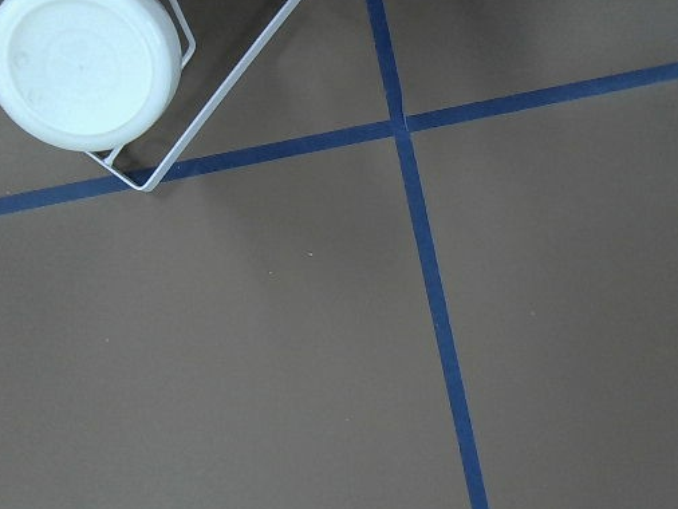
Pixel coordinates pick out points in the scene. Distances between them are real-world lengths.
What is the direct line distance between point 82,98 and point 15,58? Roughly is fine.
Around 2 cm, point to point.
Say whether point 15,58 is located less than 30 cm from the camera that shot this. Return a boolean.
True
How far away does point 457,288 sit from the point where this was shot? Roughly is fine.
I'd say 37 cm.
